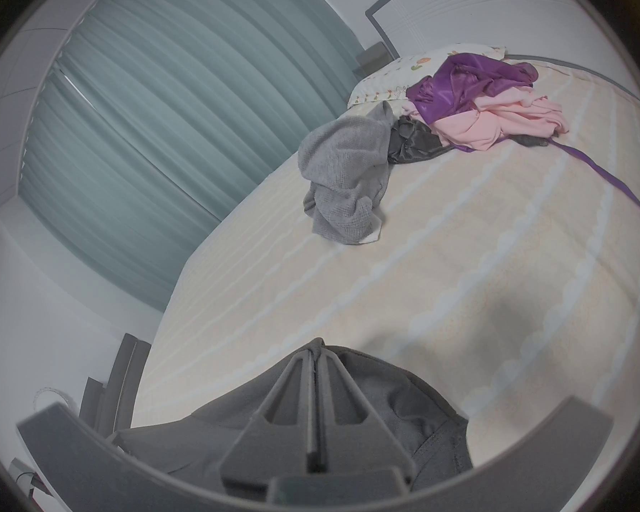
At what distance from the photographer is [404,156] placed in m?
0.285

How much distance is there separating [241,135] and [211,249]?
84.0cm

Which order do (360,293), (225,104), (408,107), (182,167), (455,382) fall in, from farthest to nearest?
(182,167), (225,104), (408,107), (360,293), (455,382)

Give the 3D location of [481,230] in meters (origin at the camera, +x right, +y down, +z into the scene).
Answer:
(0.164, -0.026, 0.154)

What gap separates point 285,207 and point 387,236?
0.343 m

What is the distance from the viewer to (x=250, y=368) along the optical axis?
0.750ft

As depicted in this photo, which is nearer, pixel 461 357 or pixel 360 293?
pixel 461 357

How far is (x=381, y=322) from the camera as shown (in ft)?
0.555

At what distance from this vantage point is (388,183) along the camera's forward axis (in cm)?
28.8

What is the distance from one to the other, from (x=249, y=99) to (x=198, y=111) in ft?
1.176

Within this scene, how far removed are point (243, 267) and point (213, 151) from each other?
3.791 feet

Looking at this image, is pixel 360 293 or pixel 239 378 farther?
pixel 239 378

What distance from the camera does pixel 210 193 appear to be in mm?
1261

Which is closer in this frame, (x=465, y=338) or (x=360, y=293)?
(x=465, y=338)

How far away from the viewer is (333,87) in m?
1.023

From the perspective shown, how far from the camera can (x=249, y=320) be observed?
29.6cm

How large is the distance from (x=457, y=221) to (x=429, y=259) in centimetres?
5.7

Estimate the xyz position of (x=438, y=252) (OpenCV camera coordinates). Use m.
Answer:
(0.122, -0.004, 0.173)

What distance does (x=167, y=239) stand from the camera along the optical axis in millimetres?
1364

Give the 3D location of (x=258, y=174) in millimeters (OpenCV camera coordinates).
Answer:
(-451, -610, 1276)

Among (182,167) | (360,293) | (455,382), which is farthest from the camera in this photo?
(182,167)

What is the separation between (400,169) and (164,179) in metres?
1.605

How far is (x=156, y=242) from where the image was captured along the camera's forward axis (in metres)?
1.345
